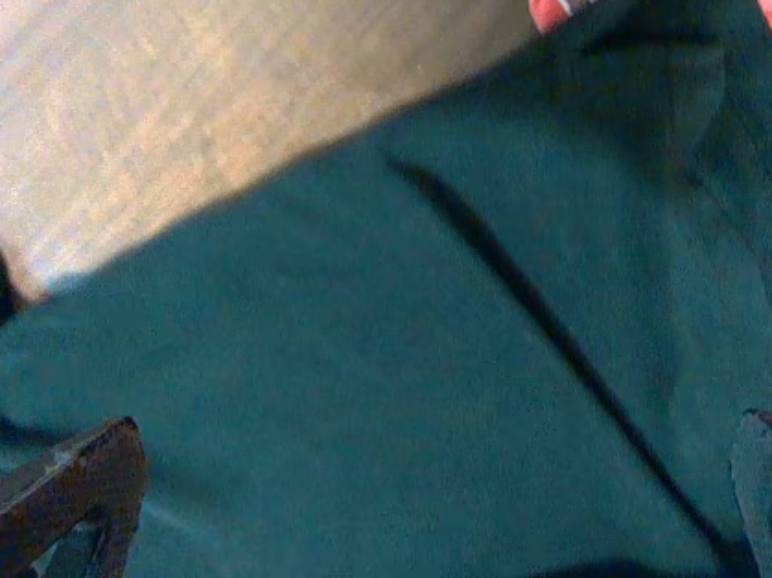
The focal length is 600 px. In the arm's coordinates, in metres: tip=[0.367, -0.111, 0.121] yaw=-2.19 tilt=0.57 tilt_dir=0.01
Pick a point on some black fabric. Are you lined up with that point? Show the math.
Black fabric: at (435, 354)
Going straight down, the gripper lands at: (560, 348)
Offset right in the image ≈ -0.048 m
Offset up in the image ≈ -0.005 m
Image right, in the arm's axes = (cos(yaw), sin(yaw)) = (cos(-2.19), sin(-2.19)) = (-0.580, -0.814)
Image up, in the arm's axes = (-sin(yaw), cos(yaw)) = (0.814, -0.580)
Move = offset right × image right + offset up × image up = -0.048 × (-0.580, -0.814) + (-0.005) × (0.814, -0.580) = (0.024, 0.042) m
Goal = tip + move = (0.367, -0.111) + (0.024, 0.042) = (0.391, -0.069) m
Length of the move = √(0.024² + 0.042²) = 0.048 m
Lined up (within 0.02 m)? 0.048 ≥ 0.02, so no
